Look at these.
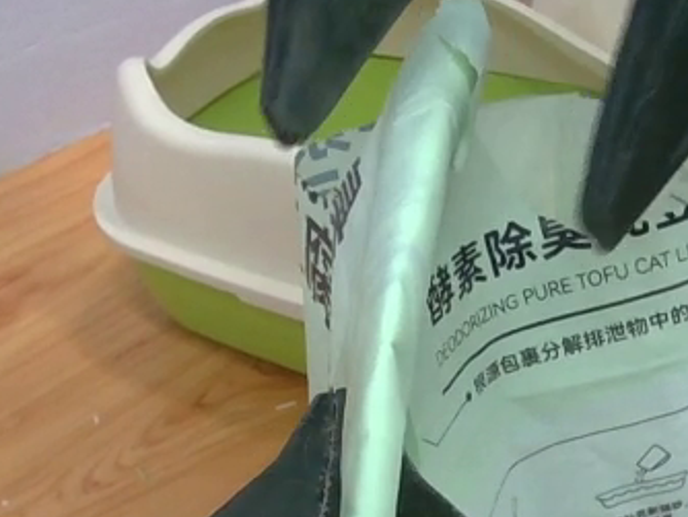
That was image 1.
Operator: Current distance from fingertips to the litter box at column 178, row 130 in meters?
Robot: 0.278m
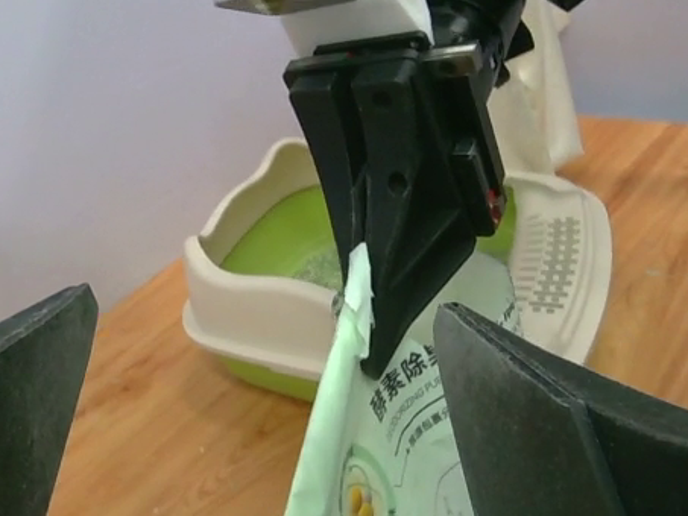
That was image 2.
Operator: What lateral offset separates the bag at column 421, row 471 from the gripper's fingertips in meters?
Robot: Right: 0.068m
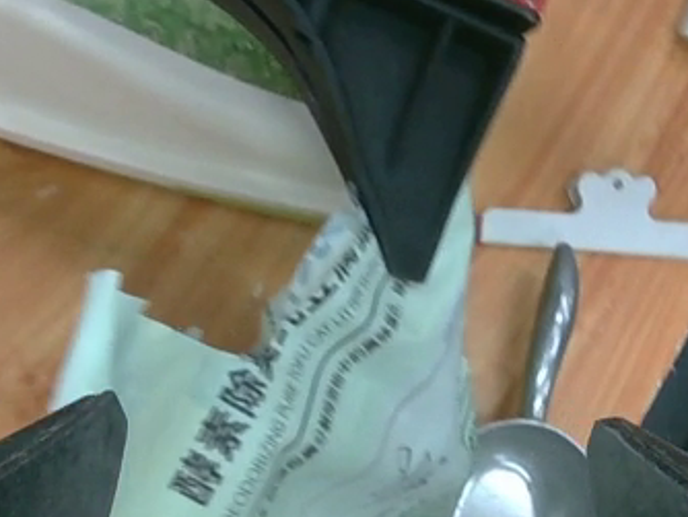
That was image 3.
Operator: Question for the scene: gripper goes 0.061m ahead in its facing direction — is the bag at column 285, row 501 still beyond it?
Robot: No
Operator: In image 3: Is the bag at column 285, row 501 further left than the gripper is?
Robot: Yes
